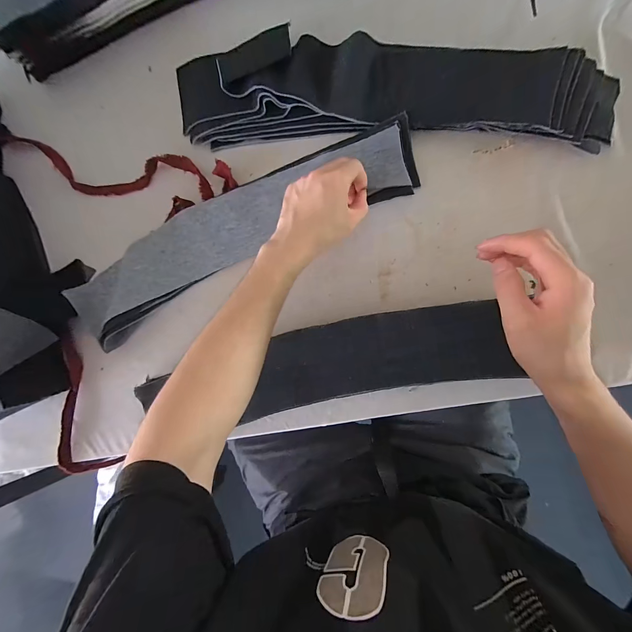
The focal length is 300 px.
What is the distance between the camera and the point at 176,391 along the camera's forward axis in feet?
0.806

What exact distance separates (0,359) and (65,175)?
26.3cm

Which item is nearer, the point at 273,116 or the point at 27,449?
the point at 273,116

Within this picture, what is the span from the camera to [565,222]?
350 mm

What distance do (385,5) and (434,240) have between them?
30.0cm

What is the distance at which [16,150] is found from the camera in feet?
1.437

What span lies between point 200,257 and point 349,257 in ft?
0.650

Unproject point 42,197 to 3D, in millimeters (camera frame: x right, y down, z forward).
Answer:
(-400, -174, 443)

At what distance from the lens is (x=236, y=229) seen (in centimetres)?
39.7

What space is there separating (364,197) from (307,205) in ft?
0.267

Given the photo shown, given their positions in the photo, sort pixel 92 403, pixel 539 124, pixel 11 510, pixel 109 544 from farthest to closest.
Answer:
pixel 11 510, pixel 92 403, pixel 539 124, pixel 109 544

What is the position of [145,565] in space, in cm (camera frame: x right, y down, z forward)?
(-10.2, 15.0, 18.2)

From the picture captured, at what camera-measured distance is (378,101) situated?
0.357 meters

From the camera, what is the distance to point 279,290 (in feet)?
0.944

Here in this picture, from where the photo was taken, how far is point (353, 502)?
1.199 feet

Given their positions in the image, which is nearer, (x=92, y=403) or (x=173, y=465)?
(x=173, y=465)

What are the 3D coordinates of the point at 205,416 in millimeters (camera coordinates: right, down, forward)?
(-90, 82, 246)

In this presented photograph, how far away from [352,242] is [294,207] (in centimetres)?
10.2

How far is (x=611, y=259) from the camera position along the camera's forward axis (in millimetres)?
346

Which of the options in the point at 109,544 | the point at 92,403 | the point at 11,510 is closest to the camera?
the point at 109,544

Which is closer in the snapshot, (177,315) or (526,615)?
(526,615)

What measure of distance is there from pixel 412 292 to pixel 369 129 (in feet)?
0.672

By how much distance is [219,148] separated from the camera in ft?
1.320
